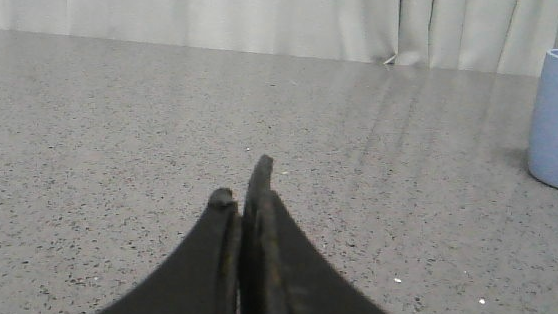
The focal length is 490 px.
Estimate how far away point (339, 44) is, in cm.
79.8
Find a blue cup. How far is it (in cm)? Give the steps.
Pixel: (550, 122)
Edges: (548, 51), (548, 184)
Apparent size = 184 - 51 = 133 px
Real size ≈ 10.9 cm
Distance from the camera = focal length × real size / apparent size = 490 × 10.9 / 133 = 40.2 cm
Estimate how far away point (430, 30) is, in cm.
80.3
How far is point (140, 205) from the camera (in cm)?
31.7
